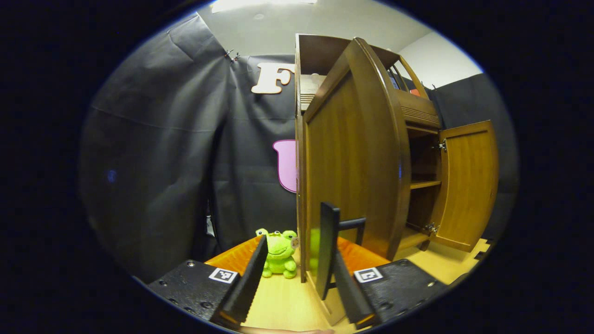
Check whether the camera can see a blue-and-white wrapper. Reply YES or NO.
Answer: NO
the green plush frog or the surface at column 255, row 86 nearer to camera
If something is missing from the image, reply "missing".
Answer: the green plush frog
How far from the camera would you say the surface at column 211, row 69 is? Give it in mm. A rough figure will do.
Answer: approx. 455 mm
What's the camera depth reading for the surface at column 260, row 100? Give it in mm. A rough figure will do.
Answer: approx. 674 mm
